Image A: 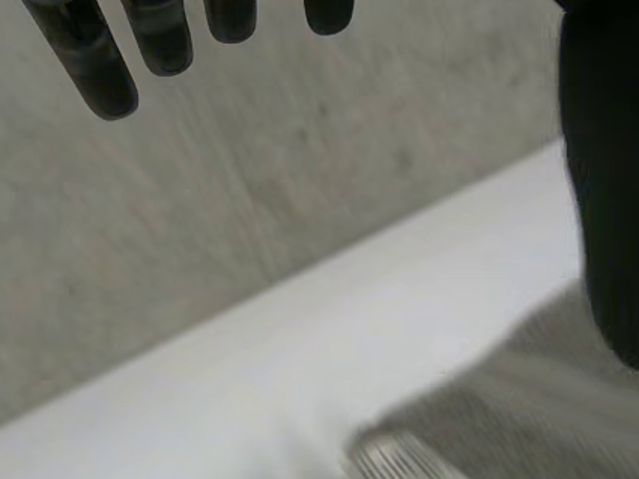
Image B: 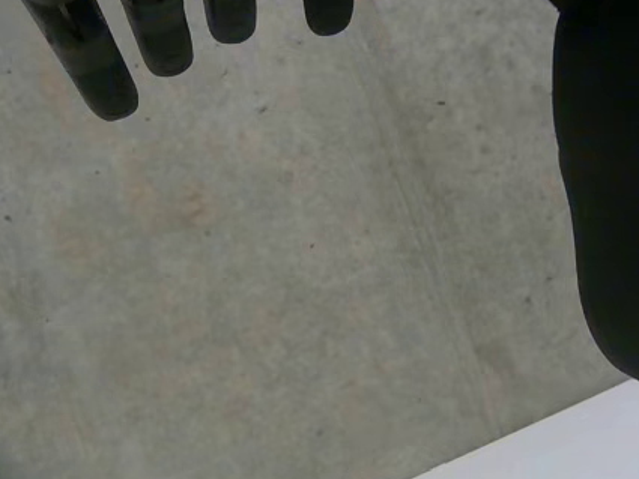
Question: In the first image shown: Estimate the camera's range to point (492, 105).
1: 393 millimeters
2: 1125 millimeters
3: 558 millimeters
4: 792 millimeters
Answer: 4

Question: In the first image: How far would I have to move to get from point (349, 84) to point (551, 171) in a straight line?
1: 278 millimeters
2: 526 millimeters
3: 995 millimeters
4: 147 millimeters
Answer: 1

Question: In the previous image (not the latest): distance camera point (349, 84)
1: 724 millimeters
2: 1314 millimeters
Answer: 1

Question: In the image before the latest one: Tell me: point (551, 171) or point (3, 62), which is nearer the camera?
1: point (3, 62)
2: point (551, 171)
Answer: 1

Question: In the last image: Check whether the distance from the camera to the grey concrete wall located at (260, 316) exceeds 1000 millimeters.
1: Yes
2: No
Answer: 2

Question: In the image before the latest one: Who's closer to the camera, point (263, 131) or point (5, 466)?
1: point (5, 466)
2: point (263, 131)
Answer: 1

